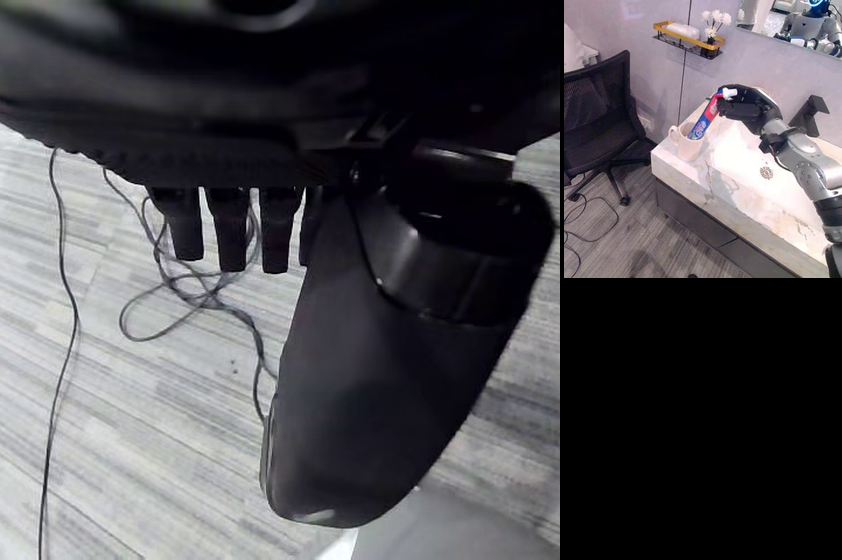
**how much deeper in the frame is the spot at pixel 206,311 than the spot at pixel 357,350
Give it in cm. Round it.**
approx. 63 cm

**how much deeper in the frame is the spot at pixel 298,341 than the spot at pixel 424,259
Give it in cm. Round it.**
approx. 4 cm

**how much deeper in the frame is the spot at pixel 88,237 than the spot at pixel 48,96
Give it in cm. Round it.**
approx. 80 cm

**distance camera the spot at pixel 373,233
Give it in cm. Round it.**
approx. 6 cm

